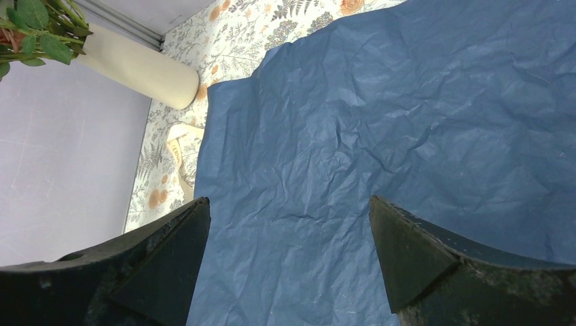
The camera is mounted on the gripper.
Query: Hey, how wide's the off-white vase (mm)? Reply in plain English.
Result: My estimate is 84 mm.
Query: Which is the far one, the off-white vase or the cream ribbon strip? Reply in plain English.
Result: It's the cream ribbon strip.
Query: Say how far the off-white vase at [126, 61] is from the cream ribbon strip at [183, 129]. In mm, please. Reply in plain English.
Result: Close to 161 mm.
